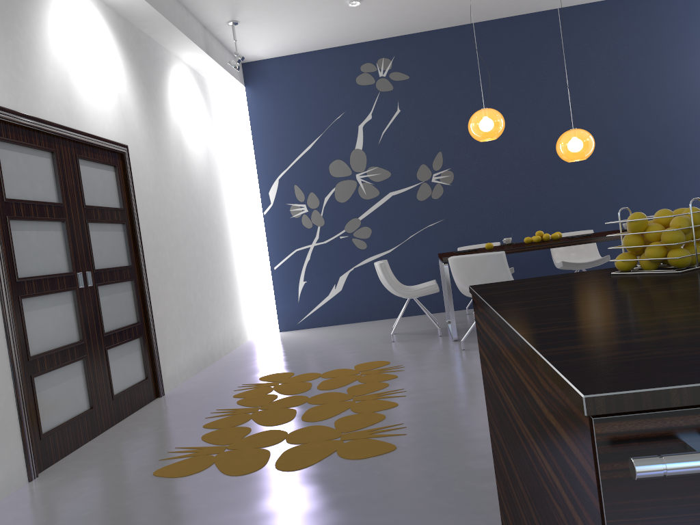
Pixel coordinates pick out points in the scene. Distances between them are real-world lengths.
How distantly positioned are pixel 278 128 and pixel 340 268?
1961mm

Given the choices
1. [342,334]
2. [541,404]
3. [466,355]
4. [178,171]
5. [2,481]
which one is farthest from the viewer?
[342,334]

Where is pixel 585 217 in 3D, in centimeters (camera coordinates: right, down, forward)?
(288, -55, 742)

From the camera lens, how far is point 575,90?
736cm

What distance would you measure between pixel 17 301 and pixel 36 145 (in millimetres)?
1000

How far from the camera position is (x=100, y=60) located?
4.65 metres

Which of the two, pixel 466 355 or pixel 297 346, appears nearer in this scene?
pixel 466 355

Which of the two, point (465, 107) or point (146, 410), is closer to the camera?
point (146, 410)

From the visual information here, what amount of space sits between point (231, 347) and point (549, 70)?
5037 millimetres

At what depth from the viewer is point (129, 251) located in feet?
15.6

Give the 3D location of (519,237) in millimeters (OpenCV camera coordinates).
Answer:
(2104, -309, 7510)

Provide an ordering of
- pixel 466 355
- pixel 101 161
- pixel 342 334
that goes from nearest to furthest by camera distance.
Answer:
pixel 101 161 < pixel 466 355 < pixel 342 334

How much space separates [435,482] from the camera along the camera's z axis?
252 centimetres

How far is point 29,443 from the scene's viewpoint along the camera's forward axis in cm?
327

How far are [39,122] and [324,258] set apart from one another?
441cm

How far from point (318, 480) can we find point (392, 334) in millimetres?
3359

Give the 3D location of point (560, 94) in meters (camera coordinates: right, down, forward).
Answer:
(2.56, -2.04, 7.38)

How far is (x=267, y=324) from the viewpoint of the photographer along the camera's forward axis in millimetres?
8210

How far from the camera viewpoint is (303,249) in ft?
25.6

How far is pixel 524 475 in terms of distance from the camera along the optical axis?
1169 millimetres

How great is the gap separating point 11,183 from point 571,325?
11.3 ft

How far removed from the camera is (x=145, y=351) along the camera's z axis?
4.79 meters

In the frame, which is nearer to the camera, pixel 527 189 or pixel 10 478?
pixel 10 478
